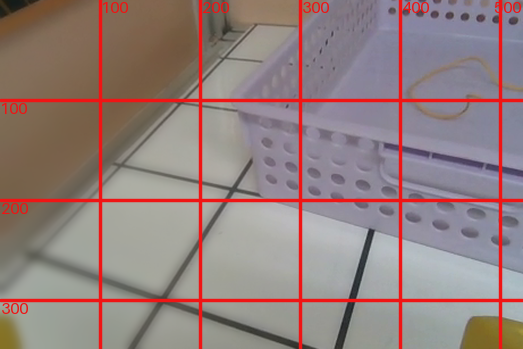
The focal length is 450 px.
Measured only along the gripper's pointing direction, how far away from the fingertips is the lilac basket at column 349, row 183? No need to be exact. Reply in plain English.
6 in forward.

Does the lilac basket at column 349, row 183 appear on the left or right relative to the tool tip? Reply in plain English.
I'd say right.

